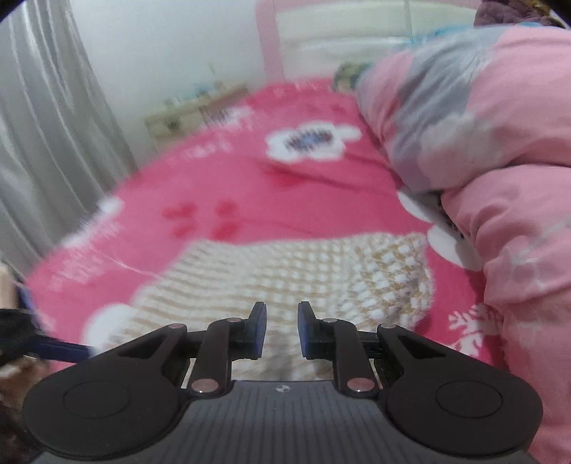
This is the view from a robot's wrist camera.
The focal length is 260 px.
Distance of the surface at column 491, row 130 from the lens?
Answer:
159mm
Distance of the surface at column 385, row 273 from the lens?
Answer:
177mm
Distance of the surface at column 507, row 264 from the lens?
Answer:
139mm
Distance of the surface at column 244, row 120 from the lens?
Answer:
807mm
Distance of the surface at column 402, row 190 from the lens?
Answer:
374mm
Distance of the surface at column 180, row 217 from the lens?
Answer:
460mm
